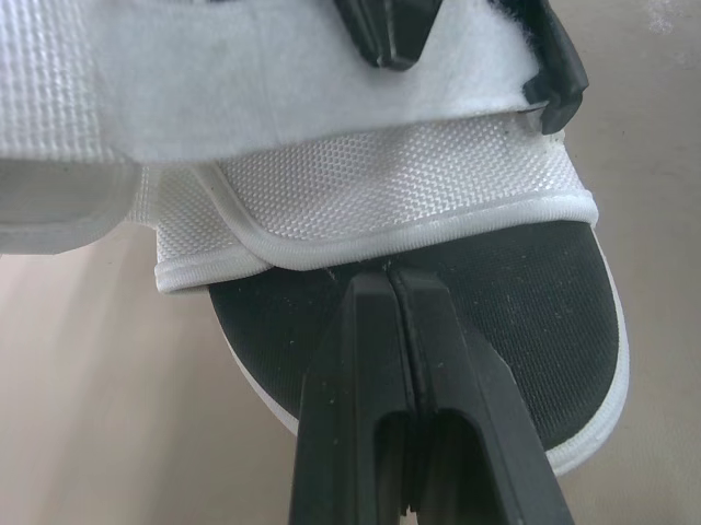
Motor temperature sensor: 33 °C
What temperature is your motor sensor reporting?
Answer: My motor temperature sensor reads 33 °C.
Give me the range from the camera to the point at [241, 178]. Reply in plain English.
Answer: Around 4.2 inches.
please estimate depth for the insole at [515, 317]
Reply in plain English.
Answer: 3.8 inches, roughly.
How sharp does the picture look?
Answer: A bit soft, but clear enough
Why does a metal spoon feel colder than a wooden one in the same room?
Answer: Metal conducts heat away from your hand faster than wood does, so it feels colder even at the same temperature.
What distance separates the point at [432, 471] from the camera? Reply in plain English.
Answer: 2.4 inches, roughly.
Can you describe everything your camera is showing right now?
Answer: A white sandal or slipper with a dark footbed and white mesh straps lies on a plain beige surface. Dark gripper jaws reach in from the bottom of the view over the footbed, and some black plastic parts sit near the top, against the white material.
Tell me the distance from the camera to the point at [483, 348]. Reply in plain English.
Answer: Depth: 2.7 inches.
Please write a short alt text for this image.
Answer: Dark gripper jaws over the footbed of a white-strapped shoe on a beige surface.
